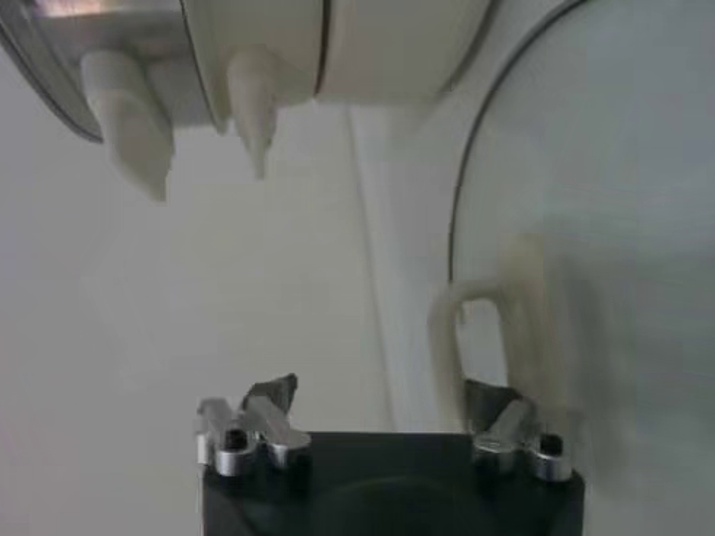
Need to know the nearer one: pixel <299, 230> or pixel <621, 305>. Pixel <621, 305>.
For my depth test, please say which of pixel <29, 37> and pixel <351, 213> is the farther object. Pixel <351, 213>.
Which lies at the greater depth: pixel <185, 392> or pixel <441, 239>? Pixel <185, 392>.
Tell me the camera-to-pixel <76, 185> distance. ~547 millimetres.
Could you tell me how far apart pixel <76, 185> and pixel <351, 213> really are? ~319 millimetres.
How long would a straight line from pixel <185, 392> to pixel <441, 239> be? ~368 millimetres.
